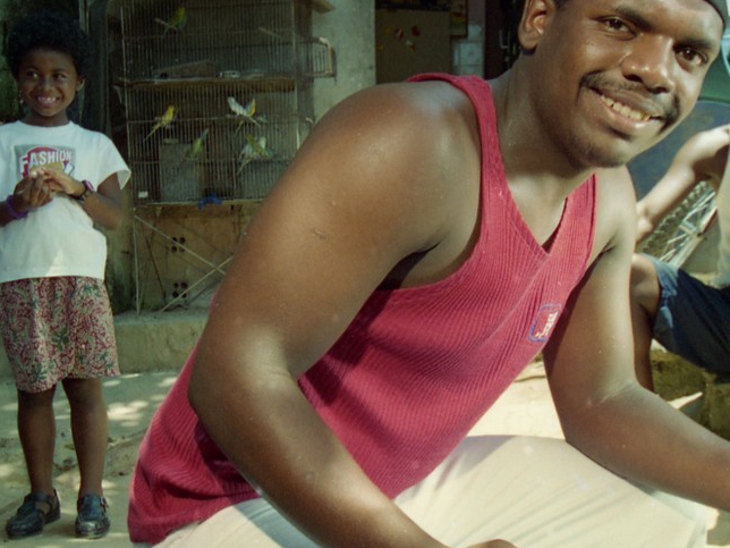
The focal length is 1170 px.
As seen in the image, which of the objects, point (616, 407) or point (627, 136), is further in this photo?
point (616, 407)

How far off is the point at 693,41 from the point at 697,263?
486 centimetres

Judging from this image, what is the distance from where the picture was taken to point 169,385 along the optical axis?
19.3 feet

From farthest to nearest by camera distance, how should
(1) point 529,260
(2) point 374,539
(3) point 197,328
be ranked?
(3) point 197,328
(1) point 529,260
(2) point 374,539

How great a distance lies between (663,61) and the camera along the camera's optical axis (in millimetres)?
1727

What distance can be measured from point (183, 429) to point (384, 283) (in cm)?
40

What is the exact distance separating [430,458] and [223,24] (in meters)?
5.27

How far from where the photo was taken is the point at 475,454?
2114mm

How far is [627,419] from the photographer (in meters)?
2.08

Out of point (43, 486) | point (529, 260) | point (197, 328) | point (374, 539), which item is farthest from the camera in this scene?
point (197, 328)

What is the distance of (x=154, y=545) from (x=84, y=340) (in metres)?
1.98

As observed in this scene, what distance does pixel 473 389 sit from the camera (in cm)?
191

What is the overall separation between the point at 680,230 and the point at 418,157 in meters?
4.56

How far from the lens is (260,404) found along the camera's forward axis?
1536 millimetres

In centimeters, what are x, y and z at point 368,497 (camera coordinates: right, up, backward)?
(1, -30, -154)

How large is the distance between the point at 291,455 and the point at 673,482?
790 millimetres

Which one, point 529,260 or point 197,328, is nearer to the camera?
point 529,260

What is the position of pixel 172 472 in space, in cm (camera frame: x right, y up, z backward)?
(-30, -31, -182)

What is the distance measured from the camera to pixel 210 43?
688cm

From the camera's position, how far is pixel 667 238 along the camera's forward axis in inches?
248

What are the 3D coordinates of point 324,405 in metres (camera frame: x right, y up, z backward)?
(-0.06, -0.20, -1.78)

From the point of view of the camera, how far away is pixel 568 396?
7.13ft

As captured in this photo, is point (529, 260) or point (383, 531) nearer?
point (383, 531)
